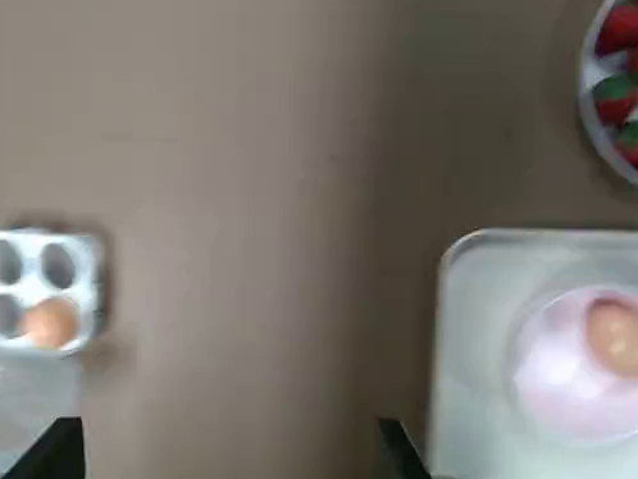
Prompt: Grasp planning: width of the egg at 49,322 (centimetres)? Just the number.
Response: 4.2

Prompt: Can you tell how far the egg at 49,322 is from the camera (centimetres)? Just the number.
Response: 39.9

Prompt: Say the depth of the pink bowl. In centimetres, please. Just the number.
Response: 39.9

